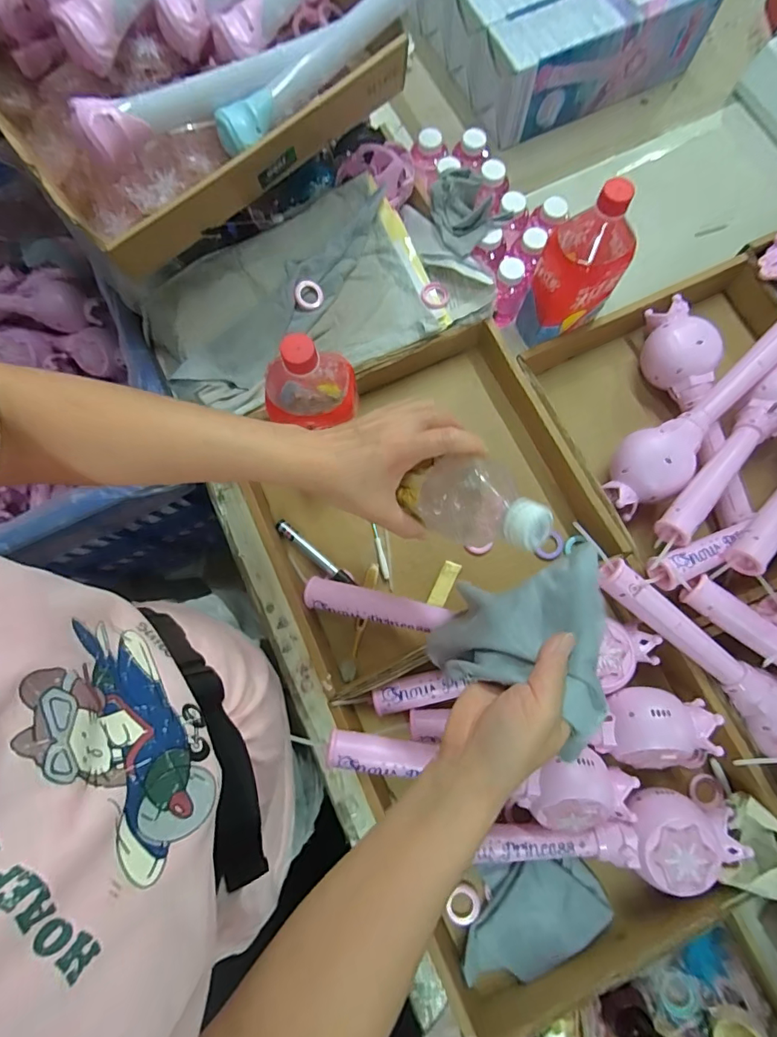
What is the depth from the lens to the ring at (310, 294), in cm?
60.3
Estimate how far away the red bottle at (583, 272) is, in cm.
53.7
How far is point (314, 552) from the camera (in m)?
0.558
